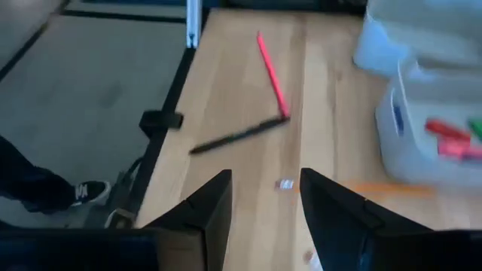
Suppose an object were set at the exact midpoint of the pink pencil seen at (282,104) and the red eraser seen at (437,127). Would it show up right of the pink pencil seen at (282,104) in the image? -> Yes.
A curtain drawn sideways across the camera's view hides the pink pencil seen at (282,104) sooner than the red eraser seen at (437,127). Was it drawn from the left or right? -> Left.
